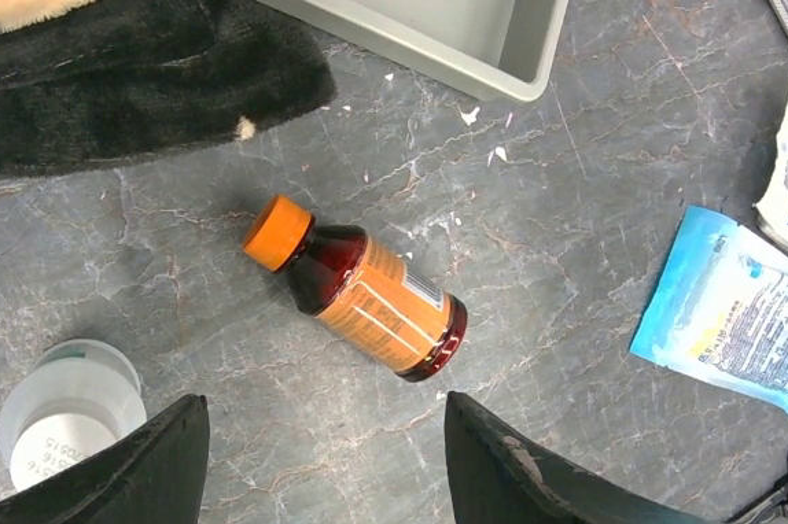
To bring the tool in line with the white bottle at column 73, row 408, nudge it left.
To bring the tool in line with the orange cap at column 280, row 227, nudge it left.
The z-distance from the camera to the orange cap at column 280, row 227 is 23.5 centimetres.
